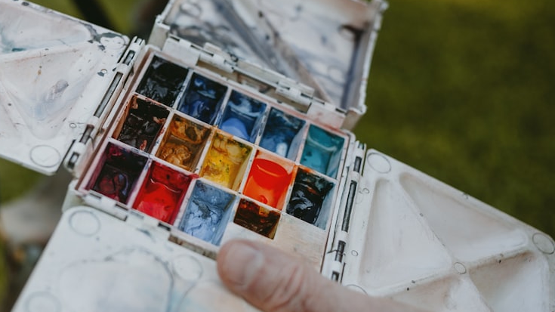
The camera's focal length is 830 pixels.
**Tell me the distance between the camera and the paint pan near x=207, y=213. Answer in centimetres.**
30.9

**Tell me how far into the scene the palette hinge near x=352, y=185 sits, measured from the camera. Answer in centimetres.**
31.0

**how far apart the red paint near x=162, y=193 and the palette hinge near x=352, y=185
Answer in centimetres.**
7.1

**Tell me the distance between the camera and the red paint near x=162, y=193. Answer in centimetres.**
30.7

